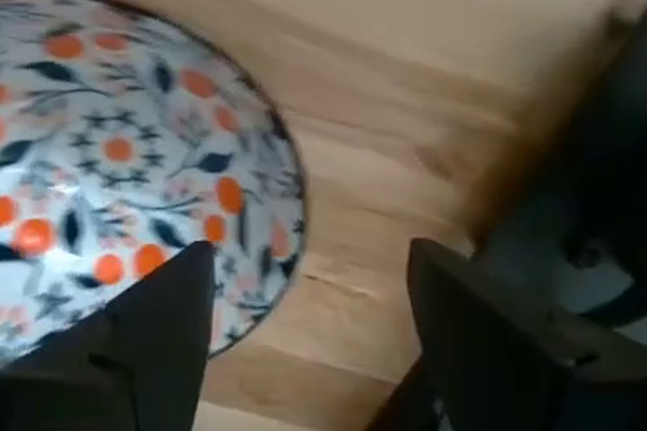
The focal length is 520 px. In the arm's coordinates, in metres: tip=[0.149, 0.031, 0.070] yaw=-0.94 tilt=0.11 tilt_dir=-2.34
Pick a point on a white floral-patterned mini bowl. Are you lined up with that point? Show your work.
White floral-patterned mini bowl: pixel (90, 125)
Where the gripper would land: (294, 119)
Error right in the picture: about -0.072 m
Error up in the picture: about -0.001 m
Picture right, in the arm's axes = (cos(yaw), sin(yaw)) = (cos(-0.94), sin(-0.94)) = (0.590, -0.808)
Picture up, in the arm's axes = (-sin(yaw), cos(yaw)) = (0.808, 0.590)
Move = error right * picture right + error up * picture up = -0.072 * (0.590, -0.808) + (-0.001) * (0.808, 0.590) = (-0.043, 0.058) m
New position = tip + move = (0.149, 0.031) + (-0.043, 0.058) = (0.106, 0.089) m
Length of the move = sqrt((-0.043)^2 + 0.058^2) = 0.072 m
Lined up (within 0.02 m)? 0.072 >= 0.02, so no
